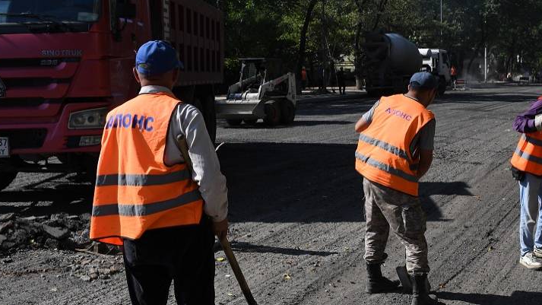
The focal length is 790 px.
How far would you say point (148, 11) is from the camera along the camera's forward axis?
9.75 meters

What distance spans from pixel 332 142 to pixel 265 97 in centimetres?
527

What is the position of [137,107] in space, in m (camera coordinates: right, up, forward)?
(-0.62, 0.21, 3.78)

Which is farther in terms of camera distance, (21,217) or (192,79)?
(192,79)

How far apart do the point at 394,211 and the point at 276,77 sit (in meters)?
16.8

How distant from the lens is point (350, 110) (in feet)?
91.5

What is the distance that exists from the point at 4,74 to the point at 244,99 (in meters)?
12.8

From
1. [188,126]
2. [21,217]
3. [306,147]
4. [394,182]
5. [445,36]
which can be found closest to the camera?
[188,126]

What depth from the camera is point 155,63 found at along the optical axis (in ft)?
12.5

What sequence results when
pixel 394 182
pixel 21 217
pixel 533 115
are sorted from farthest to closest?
pixel 21 217, pixel 533 115, pixel 394 182

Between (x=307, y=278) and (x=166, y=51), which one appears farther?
(x=307, y=278)

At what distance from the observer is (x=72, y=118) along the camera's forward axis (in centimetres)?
855

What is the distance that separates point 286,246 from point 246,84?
14492mm

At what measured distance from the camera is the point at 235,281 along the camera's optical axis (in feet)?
20.5

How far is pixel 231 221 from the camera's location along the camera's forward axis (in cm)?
865

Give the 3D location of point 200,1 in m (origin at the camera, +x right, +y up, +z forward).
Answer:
(-1.14, 2.45, 13.05)

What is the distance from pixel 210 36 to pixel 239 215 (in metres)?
5.44

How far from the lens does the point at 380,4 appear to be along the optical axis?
45.3 metres

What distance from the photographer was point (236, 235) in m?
8.03

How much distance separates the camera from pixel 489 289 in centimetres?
607

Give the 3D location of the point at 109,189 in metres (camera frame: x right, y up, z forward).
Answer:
(-0.78, -0.18, 3.88)

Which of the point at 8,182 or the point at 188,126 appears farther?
the point at 8,182

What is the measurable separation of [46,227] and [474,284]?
403 cm
